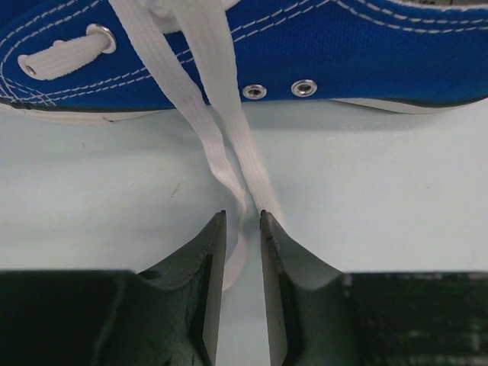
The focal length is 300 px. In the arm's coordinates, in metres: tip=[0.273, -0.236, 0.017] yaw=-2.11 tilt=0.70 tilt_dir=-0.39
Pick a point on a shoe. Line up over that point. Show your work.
Shoe: at (87, 61)
Where the gripper would land: (244, 216)
Error right in the picture ≈ -0.044 m
Error up in the picture ≈ 0.068 m
Picture right, in the arm's axes = (cos(yaw), sin(yaw)) = (cos(-2.11), sin(-2.11)) = (-0.513, -0.858)
Picture up, in the arm's axes = (-sin(yaw), cos(yaw)) = (0.858, -0.513)
Move = error right × picture right + error up × picture up = -0.044 × (-0.513, -0.858) + 0.068 × (0.858, -0.513) = (0.081, 0.003) m
Goal = tip + move = (0.273, -0.236) + (0.081, 0.003) = (0.354, -0.233) m
Distance to move = √(0.081² + 0.003²) = 0.081 m
Already lined up (within 0.02 m)? 0.081 ≥ 0.02, so no
